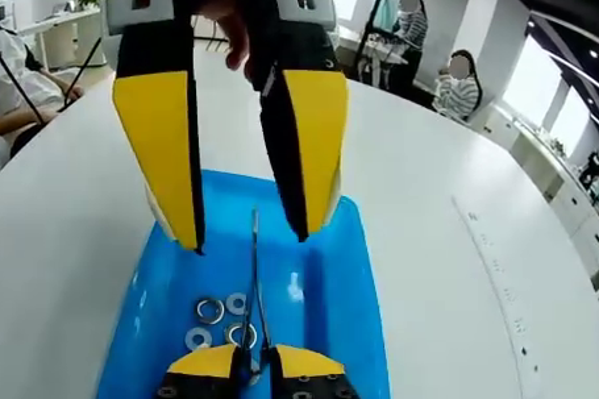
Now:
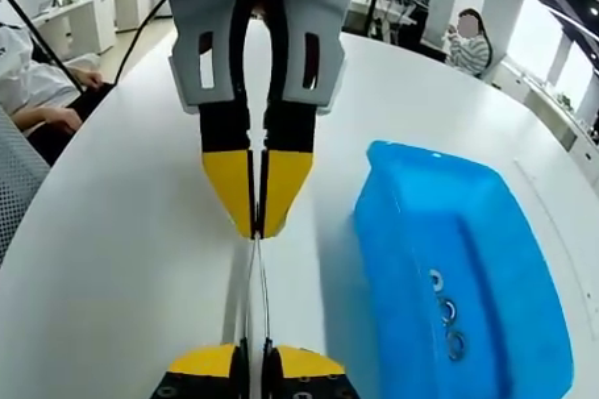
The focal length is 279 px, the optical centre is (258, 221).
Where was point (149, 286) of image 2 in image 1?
[24, 262]
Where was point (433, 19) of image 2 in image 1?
[428, 60]
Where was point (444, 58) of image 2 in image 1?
[431, 100]
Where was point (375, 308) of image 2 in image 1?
[161, 312]
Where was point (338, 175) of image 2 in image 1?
hidden
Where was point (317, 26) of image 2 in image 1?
moved
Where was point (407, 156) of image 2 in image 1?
[221, 181]
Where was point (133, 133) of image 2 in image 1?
[59, 152]
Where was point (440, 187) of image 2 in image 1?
[275, 214]
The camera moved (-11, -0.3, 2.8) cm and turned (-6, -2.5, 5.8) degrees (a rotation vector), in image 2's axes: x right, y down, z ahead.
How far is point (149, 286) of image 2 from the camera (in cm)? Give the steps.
Same point in image 1: (24, 262)
Lens distortion: too large to triangulate
Depth by eye ≈ 13.9 cm
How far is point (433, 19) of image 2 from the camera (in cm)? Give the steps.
Same point in image 1: (428, 60)
Lens distortion: too large to triangulate
Depth by eye ≈ 135.8 cm
